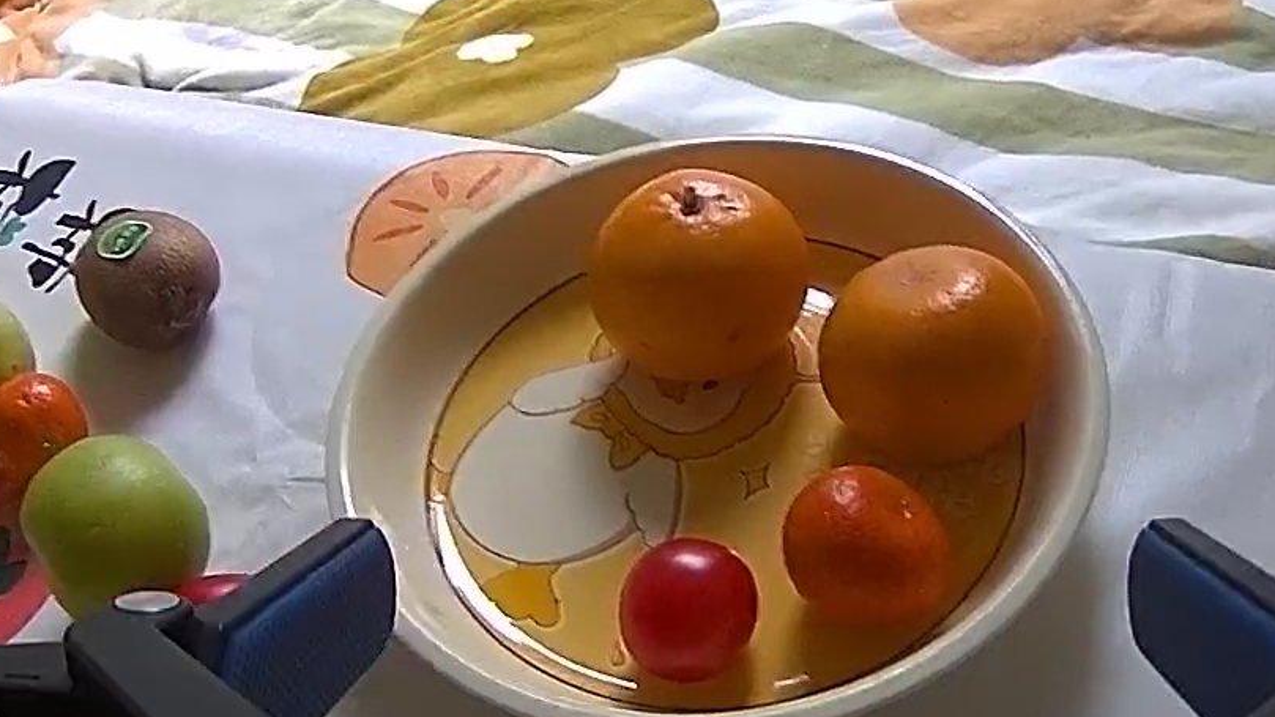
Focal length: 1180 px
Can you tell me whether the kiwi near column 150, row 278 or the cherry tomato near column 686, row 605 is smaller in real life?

cherry tomato

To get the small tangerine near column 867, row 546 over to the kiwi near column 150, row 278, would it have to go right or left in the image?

left

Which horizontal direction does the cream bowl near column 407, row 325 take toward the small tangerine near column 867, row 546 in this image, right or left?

right

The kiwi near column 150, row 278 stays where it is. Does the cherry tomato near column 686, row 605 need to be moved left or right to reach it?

left

